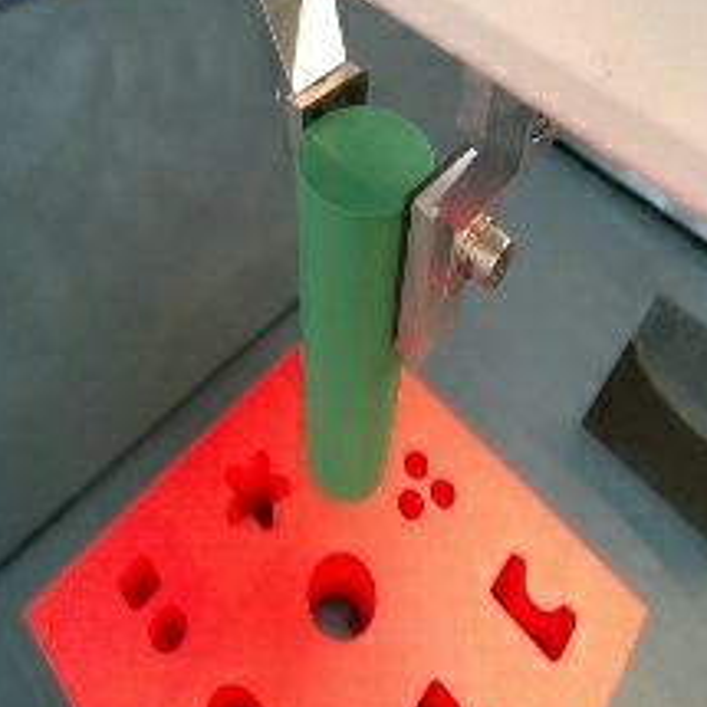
Am I right that the spot at [560, 241] is closer to the camera than the spot at [271, 399], or not? Yes or no?
Answer: no
Am I right that the spot at [560, 383] is closer to the camera than the spot at [412, 468], or not? Yes or no?
Answer: no
Am I right that the spot at [626, 241] is closer to the camera than the spot at [593, 547], or not? Yes or no?
Answer: no
Let me know the depth of the spot at [514, 445].
Answer: 375 millimetres
Estimate the true distance between the spot at [560, 241] and the spot at [560, 383].
Answer: 129 millimetres
